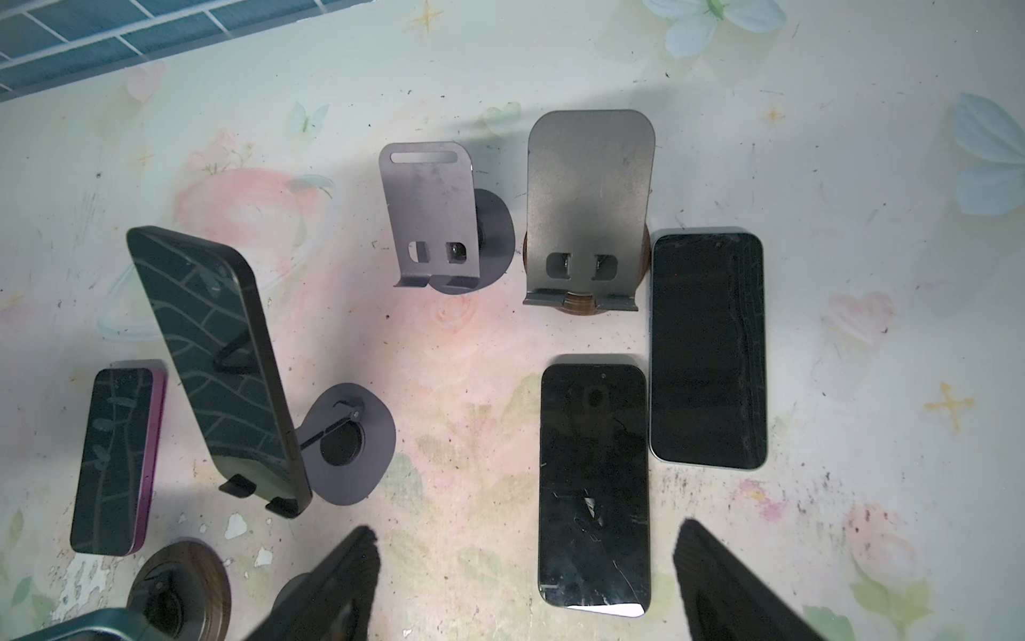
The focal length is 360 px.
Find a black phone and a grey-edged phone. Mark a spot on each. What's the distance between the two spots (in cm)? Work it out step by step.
Black phone: at (592, 506), depth ≈ 24.0 cm
Grey-edged phone: at (197, 279), depth ≈ 15.8 cm
Gap in the image plane ≈ 22.9 cm
Depth gap = 24.0 - 15.8 = 8.2 cm
Total distance = √(gap in the image plane² + depth gap²) = √(22.9² + 8.2²) = 24.3 cm
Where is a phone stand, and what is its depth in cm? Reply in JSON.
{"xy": [454, 232], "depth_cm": 23.6}
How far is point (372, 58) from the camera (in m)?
0.350
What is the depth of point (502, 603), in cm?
24.8
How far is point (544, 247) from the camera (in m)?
0.221
